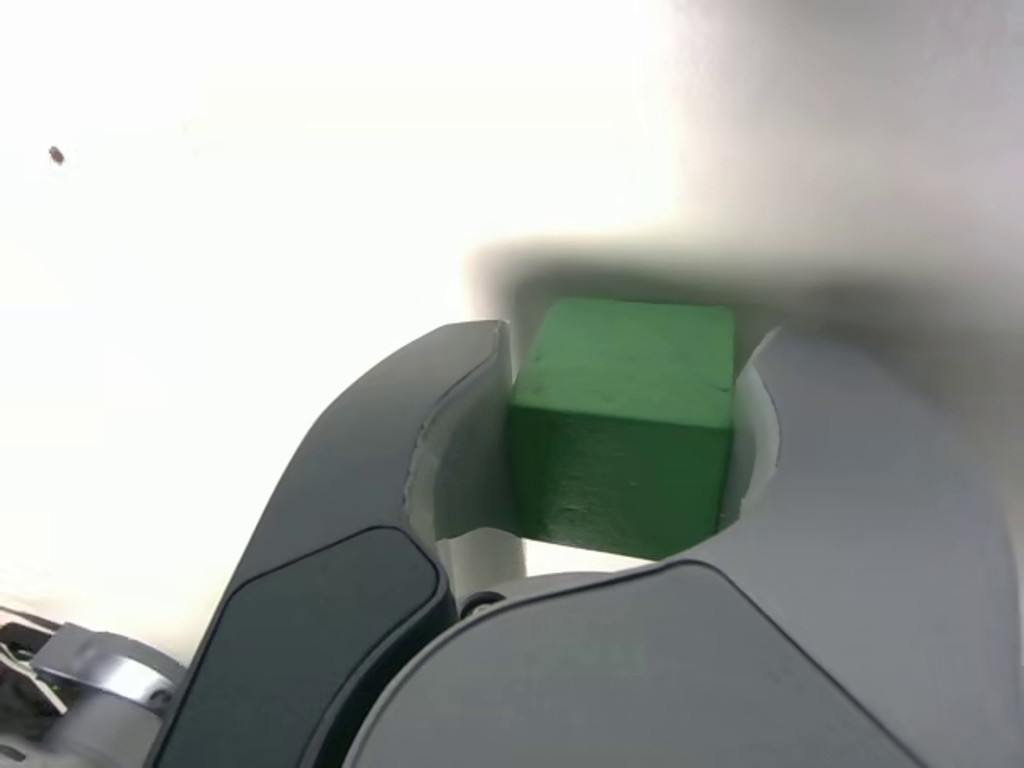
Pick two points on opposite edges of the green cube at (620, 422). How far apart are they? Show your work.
True size ≈ 5.2 cm
Edge pixels: (612, 552), (628, 301)
Size in pixels = √((628 - 612)² + (552 - 301)²) = 252 px
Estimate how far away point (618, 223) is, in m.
0.133
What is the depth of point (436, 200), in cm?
14.3
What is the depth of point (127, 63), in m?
0.145
